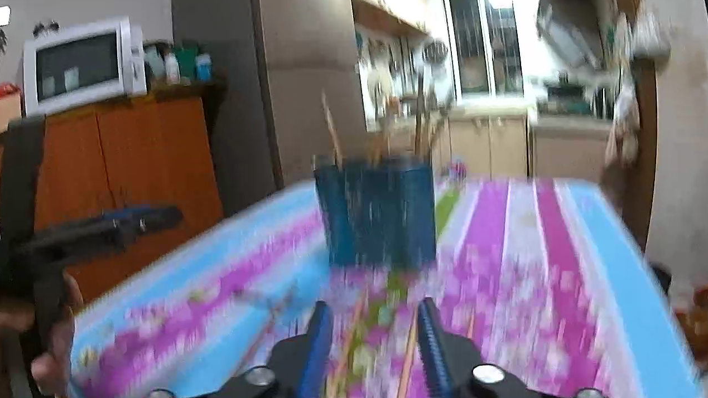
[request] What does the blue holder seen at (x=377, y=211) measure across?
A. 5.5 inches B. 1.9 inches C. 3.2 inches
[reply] A
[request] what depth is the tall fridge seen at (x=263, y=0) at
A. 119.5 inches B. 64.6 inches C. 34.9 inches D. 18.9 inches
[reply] C
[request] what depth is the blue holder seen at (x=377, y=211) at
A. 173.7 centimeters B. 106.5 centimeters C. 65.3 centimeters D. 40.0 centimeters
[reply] D
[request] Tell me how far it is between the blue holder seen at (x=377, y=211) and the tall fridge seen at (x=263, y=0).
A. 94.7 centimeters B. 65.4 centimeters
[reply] A
